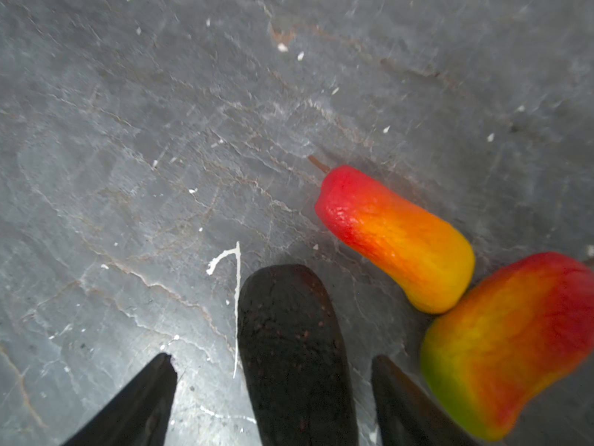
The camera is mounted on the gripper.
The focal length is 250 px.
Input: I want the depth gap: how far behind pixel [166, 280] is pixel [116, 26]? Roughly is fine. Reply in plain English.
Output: Around 1 in deeper.
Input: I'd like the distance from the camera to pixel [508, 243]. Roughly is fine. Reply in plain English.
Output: 6 in or so.
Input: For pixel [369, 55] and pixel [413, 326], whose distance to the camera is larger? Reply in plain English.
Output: pixel [369, 55]
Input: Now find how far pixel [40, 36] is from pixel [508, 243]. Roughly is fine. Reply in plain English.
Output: Around 14 in.
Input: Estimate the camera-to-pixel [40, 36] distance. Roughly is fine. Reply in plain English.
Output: Roughly 7 in.
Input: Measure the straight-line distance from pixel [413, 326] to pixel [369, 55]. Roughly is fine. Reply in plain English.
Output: About 6 in.
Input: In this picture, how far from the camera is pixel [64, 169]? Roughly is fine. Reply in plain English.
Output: It's 6 in away.
